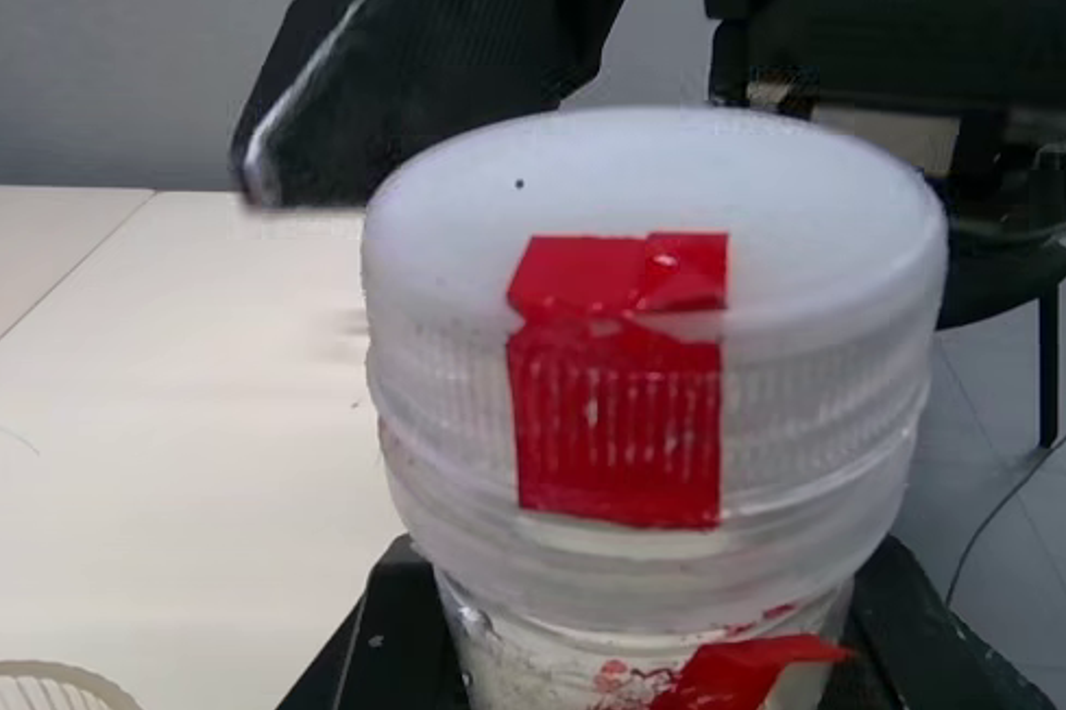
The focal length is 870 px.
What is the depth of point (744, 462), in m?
0.052
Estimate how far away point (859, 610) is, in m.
0.066
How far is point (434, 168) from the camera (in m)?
0.063
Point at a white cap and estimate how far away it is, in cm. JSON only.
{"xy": [781, 443], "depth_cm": 5.2}
